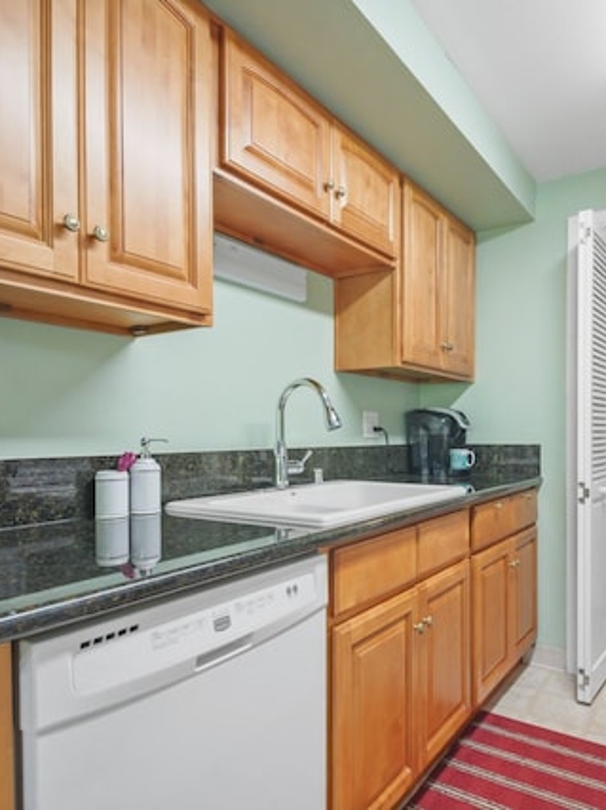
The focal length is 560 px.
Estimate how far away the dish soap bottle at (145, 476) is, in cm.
137.3
